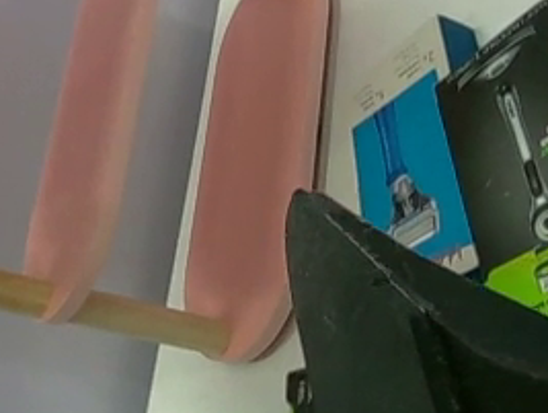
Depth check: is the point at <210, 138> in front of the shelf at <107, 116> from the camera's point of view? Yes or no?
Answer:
no
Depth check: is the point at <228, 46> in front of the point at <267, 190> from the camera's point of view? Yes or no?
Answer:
no
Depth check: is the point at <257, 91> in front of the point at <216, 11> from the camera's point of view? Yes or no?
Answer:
yes
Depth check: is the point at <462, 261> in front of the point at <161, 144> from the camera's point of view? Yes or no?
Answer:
yes
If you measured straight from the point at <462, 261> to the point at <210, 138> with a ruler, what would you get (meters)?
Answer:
0.392
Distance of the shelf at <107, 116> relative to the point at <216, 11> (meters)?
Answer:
0.430
